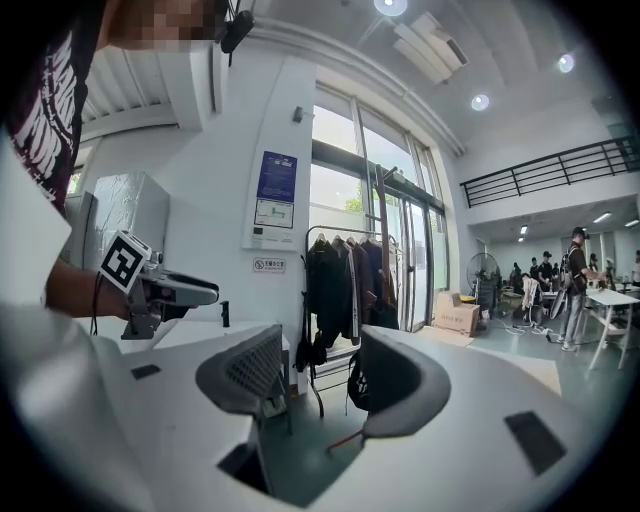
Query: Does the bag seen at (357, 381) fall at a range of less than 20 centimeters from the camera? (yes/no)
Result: No
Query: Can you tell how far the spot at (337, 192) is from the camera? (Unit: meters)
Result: 1.807
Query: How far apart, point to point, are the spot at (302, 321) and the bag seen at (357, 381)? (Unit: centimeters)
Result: 69.0
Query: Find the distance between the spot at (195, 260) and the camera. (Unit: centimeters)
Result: 87.1
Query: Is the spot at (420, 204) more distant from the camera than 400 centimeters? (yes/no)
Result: No
